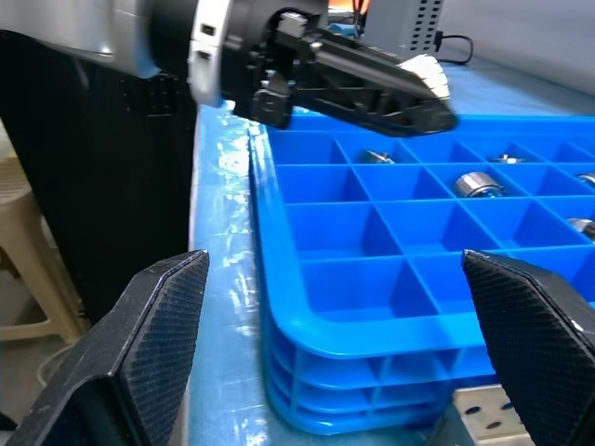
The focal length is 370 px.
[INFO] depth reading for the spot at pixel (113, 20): 15.0 centimetres
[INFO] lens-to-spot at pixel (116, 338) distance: 6.2 centimetres
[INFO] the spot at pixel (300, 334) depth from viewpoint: 11.7 centimetres
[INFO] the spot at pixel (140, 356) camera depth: 6.2 centimetres
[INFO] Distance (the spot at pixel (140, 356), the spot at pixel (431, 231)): 20.2 centimetres
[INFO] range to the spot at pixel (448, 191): 23.6 centimetres
